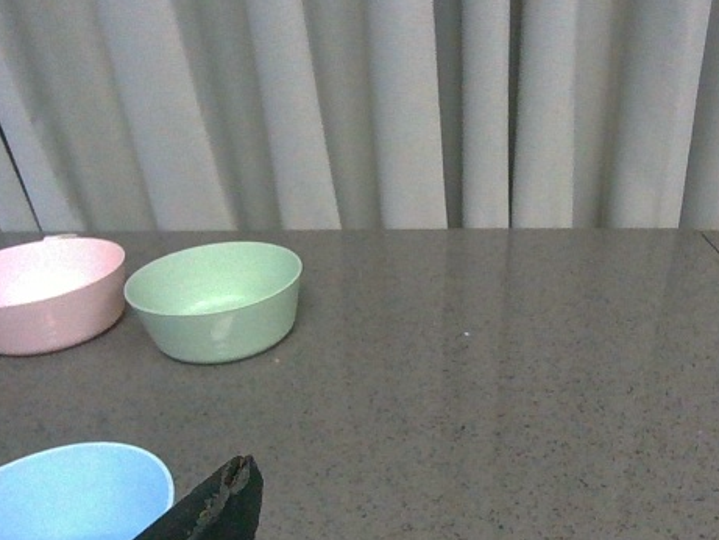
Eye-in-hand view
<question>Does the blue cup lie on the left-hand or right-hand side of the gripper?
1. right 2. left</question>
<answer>2.</answer>
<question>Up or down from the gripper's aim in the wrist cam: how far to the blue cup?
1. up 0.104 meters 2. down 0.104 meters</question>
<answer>2.</answer>
